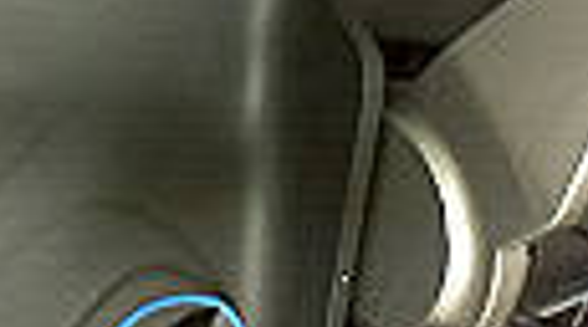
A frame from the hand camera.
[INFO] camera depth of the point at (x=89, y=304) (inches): 7
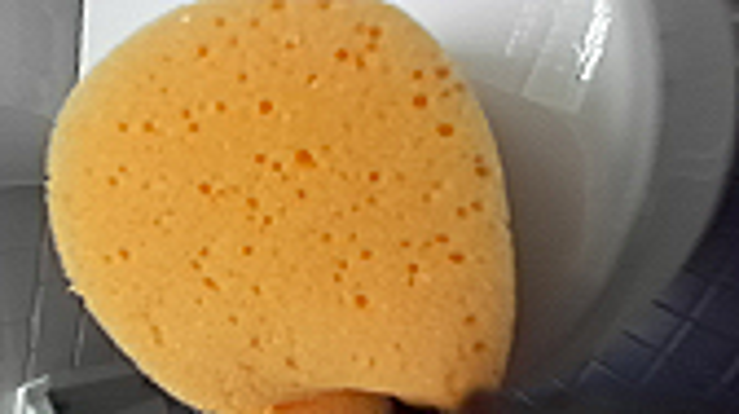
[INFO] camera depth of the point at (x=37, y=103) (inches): 18
